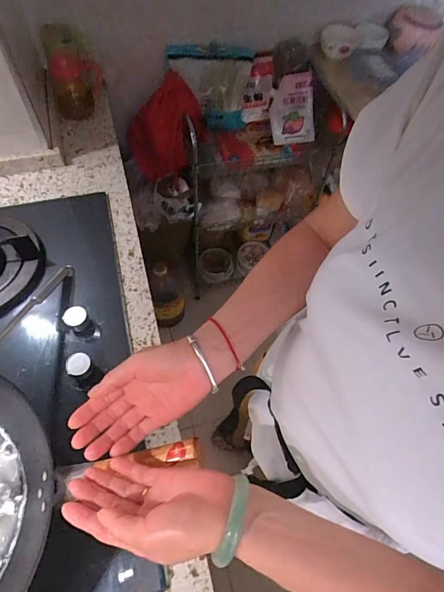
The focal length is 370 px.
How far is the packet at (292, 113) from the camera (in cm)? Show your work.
Opposite edges: (289, 74), (292, 144)
Physical size ≈ 22.3 cm
Size in the image = √((292 - 289)² + (144 - 74)²) = 70 px
Depth = focal length · physical size / size in the image = 370 · 22.3 / 70 = 117.9 cm
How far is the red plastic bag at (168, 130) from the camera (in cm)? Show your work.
Opposite edges: (194, 95), (139, 170)
Physical size ≈ 29.4 cm
Size in the image = √((194 - 139)² + (170 - 95)²) = 93 px
Depth = focal length · physical size / size in the image = 370 · 29.4 / 93 = 117.0 cm
